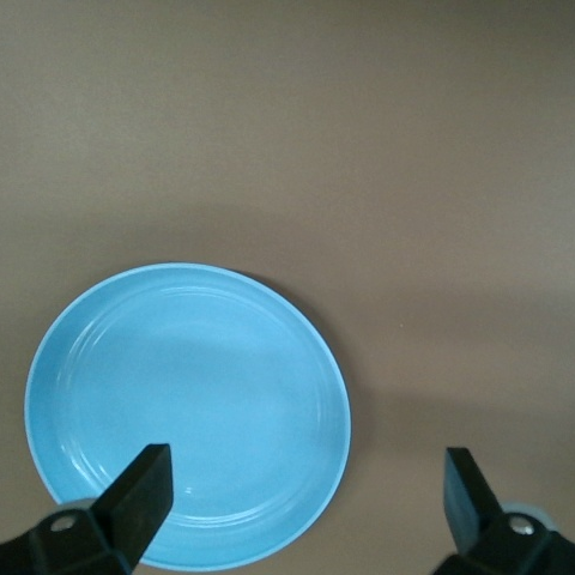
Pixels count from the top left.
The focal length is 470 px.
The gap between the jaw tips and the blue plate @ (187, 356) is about 6.2 in.
